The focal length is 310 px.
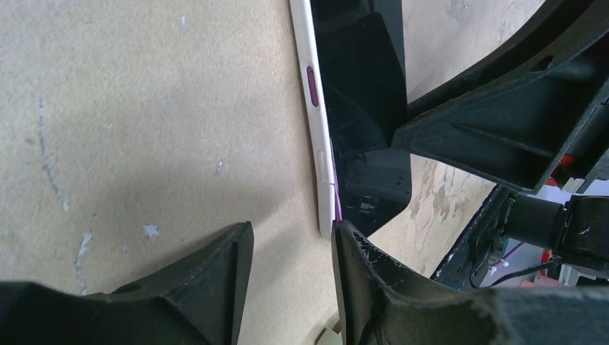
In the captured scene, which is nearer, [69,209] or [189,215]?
[69,209]

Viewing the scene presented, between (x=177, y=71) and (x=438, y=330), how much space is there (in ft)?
0.385

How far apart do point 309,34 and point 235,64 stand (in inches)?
1.51

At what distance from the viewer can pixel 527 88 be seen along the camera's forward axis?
145 millimetres

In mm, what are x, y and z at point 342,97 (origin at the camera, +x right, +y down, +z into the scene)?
(18, -42, 167)

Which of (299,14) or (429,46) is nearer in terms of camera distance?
(299,14)

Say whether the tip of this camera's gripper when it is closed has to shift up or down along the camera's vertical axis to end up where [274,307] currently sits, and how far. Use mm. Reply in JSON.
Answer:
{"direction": "down", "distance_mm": 52}

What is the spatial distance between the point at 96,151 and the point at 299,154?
0.299ft

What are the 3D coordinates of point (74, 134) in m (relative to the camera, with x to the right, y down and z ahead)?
(-0.076, -0.013, 0.099)

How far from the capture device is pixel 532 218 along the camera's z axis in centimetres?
39.5

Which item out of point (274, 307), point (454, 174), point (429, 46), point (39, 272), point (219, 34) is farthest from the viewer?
point (454, 174)

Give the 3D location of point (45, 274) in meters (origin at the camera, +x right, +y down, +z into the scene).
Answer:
(-0.087, 0.033, 0.101)

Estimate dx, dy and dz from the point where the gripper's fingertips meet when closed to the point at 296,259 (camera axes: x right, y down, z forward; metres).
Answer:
(0.001, 0.025, 0.034)

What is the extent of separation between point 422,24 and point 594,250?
0.316m

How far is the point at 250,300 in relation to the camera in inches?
6.46

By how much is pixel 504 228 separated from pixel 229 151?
42.1 cm

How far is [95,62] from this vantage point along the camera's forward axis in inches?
3.87

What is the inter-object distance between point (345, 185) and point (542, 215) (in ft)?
1.133

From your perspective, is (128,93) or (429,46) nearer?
(128,93)

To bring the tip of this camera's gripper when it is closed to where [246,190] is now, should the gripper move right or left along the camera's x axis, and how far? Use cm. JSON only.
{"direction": "left", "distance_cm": 2.2}

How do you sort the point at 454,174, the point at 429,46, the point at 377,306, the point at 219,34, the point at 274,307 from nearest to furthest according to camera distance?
1. the point at 377,306
2. the point at 219,34
3. the point at 274,307
4. the point at 429,46
5. the point at 454,174

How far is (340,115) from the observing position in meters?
0.168

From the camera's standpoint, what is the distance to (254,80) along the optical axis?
0.138 m

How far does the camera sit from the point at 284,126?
15.5cm

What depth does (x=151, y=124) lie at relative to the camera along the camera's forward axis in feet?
0.372

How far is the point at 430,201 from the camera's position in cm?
29.0

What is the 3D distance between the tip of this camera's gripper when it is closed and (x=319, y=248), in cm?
5.2
